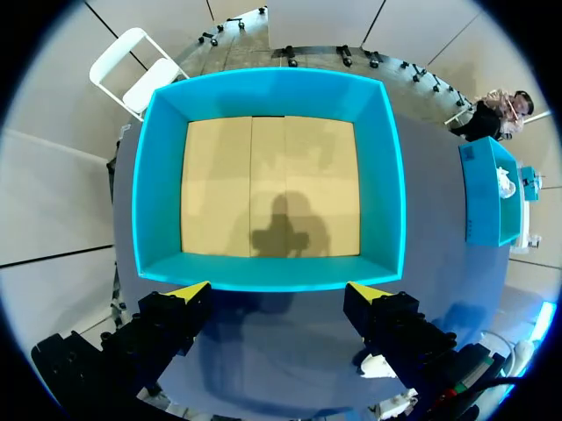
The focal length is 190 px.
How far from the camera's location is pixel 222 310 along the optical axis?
342 mm

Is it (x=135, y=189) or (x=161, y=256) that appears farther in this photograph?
(x=161, y=256)

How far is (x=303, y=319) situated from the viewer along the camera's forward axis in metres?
0.34

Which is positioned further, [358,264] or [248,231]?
[248,231]

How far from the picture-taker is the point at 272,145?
339mm

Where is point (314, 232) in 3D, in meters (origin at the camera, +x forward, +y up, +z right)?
(0.338, -0.034, 0.065)

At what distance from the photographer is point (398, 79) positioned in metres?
1.09

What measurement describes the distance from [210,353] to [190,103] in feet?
1.81

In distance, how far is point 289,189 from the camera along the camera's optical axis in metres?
0.34

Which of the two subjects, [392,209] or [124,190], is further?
[124,190]

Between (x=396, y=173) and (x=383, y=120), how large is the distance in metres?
0.09

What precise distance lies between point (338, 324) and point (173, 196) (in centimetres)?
43.3

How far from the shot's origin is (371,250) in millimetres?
293

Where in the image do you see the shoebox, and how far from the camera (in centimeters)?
(385,175), 23.9 centimeters

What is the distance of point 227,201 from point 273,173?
0.328ft

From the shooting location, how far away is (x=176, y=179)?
0.32 metres

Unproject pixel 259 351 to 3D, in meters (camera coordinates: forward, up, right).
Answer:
(0.342, -0.315, -0.047)

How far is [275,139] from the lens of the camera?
0.34 m
